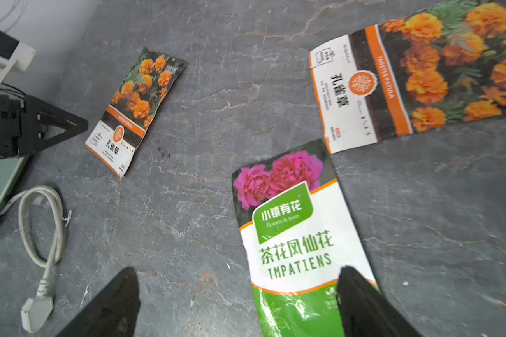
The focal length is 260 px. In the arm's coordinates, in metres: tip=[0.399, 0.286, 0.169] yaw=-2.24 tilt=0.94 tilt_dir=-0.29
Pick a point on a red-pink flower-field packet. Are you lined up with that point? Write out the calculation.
Red-pink flower-field packet: pixel (300, 237)
Where the gripper would land, going straight down: (324, 260)
Offset right in the picture ~ -0.019 m
Offset up in the picture ~ 0.017 m
Picture right, in the arm's axes = (cos(yaw), sin(yaw)) = (cos(-2.24), sin(-2.24)) = (-0.620, -0.784)
Picture up, in the arm's axes = (-sin(yaw), cos(yaw)) = (0.784, -0.620)
Move = offset right * picture right + offset up * picture up = -0.019 * (-0.620, -0.784) + 0.017 * (0.784, -0.620) = (0.025, 0.004) m
Goal = tip + move = (0.399, 0.286) + (0.025, 0.004) = (0.424, 0.290) m
Distance to move = sqrt(0.025**2 + 0.004**2) = 0.025 m
Lined up (within 0.02 m)? 0.025 >= 0.02, so no
